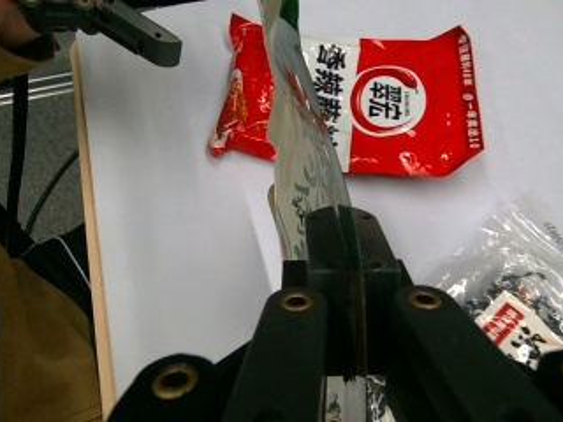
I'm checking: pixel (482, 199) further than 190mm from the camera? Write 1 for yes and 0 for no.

1

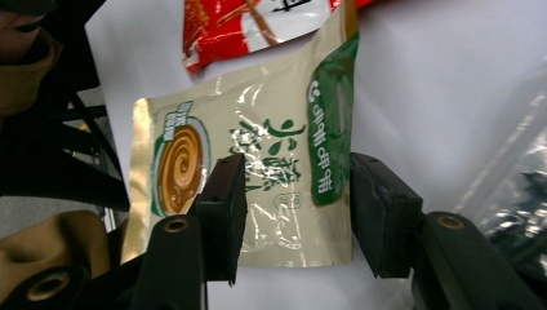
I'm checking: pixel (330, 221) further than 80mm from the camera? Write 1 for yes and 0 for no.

1

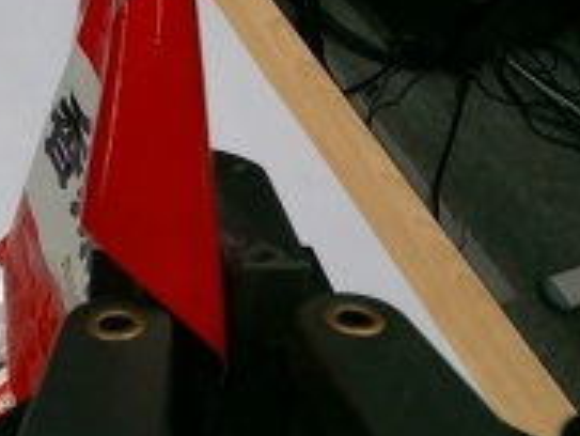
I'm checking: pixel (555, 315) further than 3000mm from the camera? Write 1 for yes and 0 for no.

0

